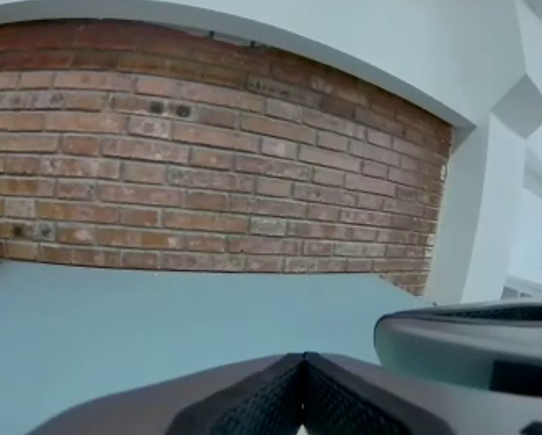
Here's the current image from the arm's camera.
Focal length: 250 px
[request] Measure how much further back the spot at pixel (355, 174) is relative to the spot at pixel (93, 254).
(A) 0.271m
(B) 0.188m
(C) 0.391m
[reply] (B)
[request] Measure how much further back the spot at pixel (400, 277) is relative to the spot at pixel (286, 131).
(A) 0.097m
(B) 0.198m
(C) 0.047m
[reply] (B)
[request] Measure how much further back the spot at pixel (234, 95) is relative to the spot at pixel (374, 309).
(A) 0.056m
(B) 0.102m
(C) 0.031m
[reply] (B)
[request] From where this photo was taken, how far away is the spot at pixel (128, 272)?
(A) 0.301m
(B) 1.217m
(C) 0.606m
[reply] (C)
